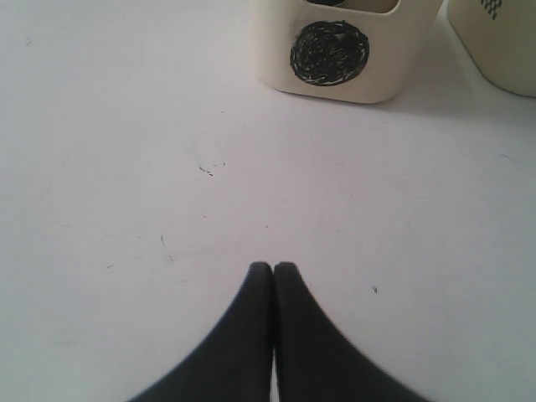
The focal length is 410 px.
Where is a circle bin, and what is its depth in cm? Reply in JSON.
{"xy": [335, 50], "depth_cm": 26.8}
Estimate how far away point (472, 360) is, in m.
0.198
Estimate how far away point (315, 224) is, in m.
0.244
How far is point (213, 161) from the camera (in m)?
0.272
